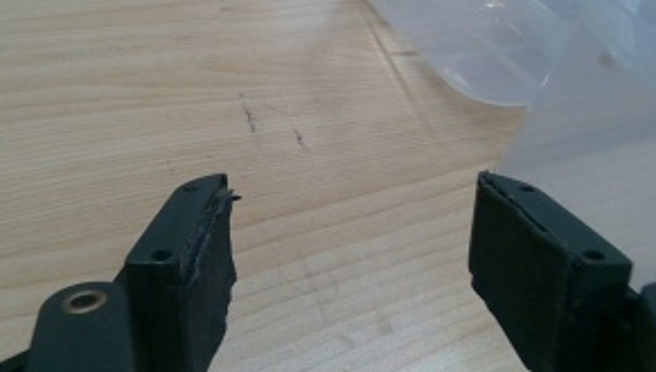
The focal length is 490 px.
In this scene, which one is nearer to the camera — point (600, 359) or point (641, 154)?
point (600, 359)

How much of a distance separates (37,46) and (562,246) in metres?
0.279

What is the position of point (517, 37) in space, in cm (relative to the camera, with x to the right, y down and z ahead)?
(12.2, -9.6, 32.3)

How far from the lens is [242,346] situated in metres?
0.173

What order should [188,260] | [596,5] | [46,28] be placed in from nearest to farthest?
[188,260], [596,5], [46,28]

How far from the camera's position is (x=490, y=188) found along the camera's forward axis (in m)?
0.096

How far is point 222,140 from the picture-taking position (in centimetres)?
23.3

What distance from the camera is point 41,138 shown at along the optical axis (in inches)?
8.58

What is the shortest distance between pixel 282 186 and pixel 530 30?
21.5 centimetres

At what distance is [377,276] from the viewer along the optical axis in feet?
0.656

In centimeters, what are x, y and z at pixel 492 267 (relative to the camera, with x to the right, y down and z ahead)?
(3.1, 1.5, 9.4)

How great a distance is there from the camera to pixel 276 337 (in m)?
0.177

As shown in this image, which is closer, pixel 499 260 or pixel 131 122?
pixel 499 260

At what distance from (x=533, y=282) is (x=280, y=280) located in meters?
0.124

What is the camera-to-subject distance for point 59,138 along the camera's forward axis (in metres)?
0.220

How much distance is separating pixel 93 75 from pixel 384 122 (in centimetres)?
15.4

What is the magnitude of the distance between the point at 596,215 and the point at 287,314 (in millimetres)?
130

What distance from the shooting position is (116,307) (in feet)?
0.214

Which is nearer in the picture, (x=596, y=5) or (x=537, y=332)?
(x=537, y=332)

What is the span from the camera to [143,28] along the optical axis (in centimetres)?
27.9

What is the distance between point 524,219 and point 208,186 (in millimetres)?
58

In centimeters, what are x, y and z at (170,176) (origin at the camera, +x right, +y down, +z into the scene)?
(-7.1, -0.4, 21.5)

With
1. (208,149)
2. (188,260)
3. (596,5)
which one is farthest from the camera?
(208,149)
